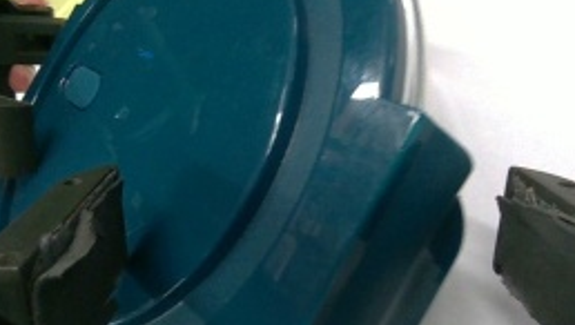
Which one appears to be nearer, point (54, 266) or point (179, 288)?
point (54, 266)

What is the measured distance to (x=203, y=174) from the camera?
9.9cm

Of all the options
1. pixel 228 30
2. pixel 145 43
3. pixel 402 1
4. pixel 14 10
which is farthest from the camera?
pixel 14 10

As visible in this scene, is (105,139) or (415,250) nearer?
(415,250)

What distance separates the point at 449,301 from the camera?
0.428ft

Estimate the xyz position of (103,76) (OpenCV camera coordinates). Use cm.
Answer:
(-5.4, -2.5, 14.1)

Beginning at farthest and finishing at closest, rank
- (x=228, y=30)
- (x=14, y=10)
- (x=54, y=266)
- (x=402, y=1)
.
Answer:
1. (x=14, y=10)
2. (x=228, y=30)
3. (x=402, y=1)
4. (x=54, y=266)

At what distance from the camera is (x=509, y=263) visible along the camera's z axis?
0.303 feet

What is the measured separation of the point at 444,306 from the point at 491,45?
3.12 inches

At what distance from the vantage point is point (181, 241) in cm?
9.5

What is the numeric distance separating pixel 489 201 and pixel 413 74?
6.5 cm

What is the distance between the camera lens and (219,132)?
0.100 meters

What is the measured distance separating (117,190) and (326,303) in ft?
0.137

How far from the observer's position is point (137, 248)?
8.9cm

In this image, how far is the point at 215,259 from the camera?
3.53 inches

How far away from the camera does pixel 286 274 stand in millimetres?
78

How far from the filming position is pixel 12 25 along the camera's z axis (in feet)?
0.664

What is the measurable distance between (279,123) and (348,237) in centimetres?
2.7

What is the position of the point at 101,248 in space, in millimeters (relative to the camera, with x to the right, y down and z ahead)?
(-31, 14, 78)

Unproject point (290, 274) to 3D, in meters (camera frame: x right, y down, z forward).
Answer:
(0.000, 0.018, 0.077)

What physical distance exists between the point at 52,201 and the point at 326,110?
49 mm

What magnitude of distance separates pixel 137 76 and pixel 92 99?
2.0cm
